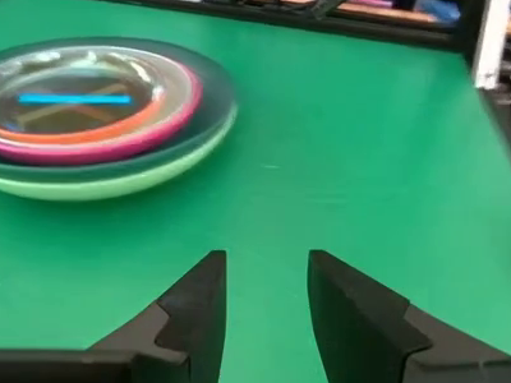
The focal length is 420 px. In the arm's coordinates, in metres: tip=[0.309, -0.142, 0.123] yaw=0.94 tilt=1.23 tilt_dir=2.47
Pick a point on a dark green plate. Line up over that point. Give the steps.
Dark green plate: pixel (212, 88)
Spot straight below the gripper: below the picture
Error right in the picture ≈ -0.016 m
Error up in the picture ≈ 0.268 m
Picture right, in the arm's axes = (cos(yaw), sin(yaw)) = (cos(0.94), sin(0.94)) = (0.590, 0.808)
Picture up, in the arm's axes = (-sin(yaw), cos(yaw)) = (-0.808, 0.590)
Move = error right × picture right + error up × picture up = -0.016 × (0.590, 0.808) + 0.268 × (-0.808, 0.590) = (-0.226, 0.145) m
Target = tip + move = (0.309, -0.142) + (-0.226, 0.145) = (0.083, 0.003) m
Length of the move = √((-0.226)² + 0.145²) = 0.269 m
Lined up before the move (within 0.02 m)? 0.269 ≥ 0.02, so no
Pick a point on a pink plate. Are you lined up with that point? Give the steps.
Pink plate: pixel (179, 105)
Spot straight below the gripper: below the picture
Error right in the picture ≈ -0.042 m
Error up in the picture ≈ 0.228 m
Picture right, in the arm's axes = (cos(yaw), sin(yaw)) = (cos(0.94), sin(0.94)) = (0.590, 0.808)
Picture up, in the arm's axes = (-sin(yaw), cos(yaw)) = (-0.808, 0.590)
Move = error right × picture right + error up × picture up = -0.042 × (0.590, 0.808) + 0.228 × (-0.808, 0.590) = (-0.209, 0.101) m
Target = tip + move = (0.309, -0.142) + (-0.209, 0.101) = (0.100, -0.041) m
Length of the move = √((-0.209)² + 0.101²) = 0.232 m
Lined up (within 0.02 m)? 0.232 ≥ 0.02, so no
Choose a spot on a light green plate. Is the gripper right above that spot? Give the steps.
Light green plate: pixel (91, 192)
Spot straight below the gripper: below the picture
Error right in the picture ≈ -0.090 m
Error up in the picture ≈ 0.136 m
Picture right, in the arm's axes = (cos(yaw), sin(yaw)) = (cos(0.94), sin(0.94)) = (0.590, 0.808)
Picture up, in the arm's axes = (-sin(yaw), cos(yaw)) = (-0.808, 0.590)
Move = error right × picture right + error up × picture up = -0.090 × (0.590, 0.808) + 0.136 × (-0.808, 0.590) = (-0.163, 0.008) m
Target = tip + move = (0.309, -0.142) + (-0.163, 0.008) = (0.146, -0.134) m
Length of the move = √((-0.163)² + 0.008²) = 0.163 m
Lined up (within 0.02 m)? 0.163 ≥ 0.02, so no
